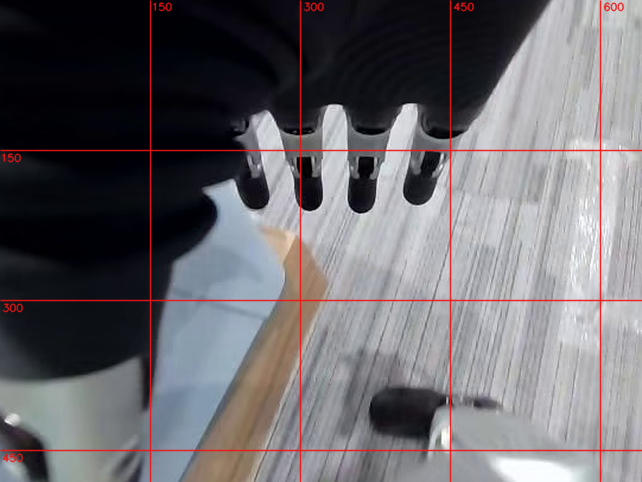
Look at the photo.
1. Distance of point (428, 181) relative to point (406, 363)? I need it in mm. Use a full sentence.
distance from point (406, 363) to point (428, 181) is roughly 427 mm
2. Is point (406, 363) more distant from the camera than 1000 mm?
No.
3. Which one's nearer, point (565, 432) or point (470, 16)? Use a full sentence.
Of point (565, 432) and point (470, 16), the camera is closer to point (470, 16).
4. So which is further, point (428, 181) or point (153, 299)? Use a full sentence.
As for point (428, 181) and point (153, 299), the farther away is point (428, 181).
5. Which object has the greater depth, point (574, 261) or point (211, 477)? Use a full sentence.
Of point (574, 261) and point (211, 477), the one sitting further away is point (574, 261).
